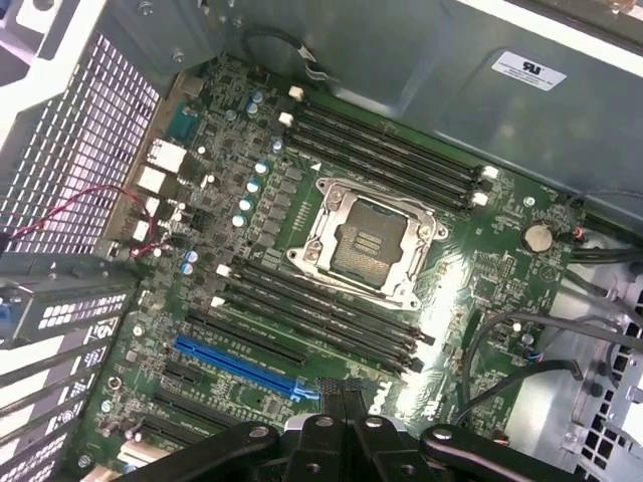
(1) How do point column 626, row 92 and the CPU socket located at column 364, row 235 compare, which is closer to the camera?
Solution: point column 626, row 92
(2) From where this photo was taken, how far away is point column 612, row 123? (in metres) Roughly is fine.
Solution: approx. 0.19 m
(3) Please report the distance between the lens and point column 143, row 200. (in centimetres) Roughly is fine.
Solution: approx. 27 cm
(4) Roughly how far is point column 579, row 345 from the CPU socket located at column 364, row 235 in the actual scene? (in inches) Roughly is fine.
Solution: approx. 7 in
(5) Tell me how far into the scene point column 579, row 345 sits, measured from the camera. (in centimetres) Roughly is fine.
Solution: approx. 30 cm
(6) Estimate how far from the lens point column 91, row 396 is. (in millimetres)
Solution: approx. 283 mm
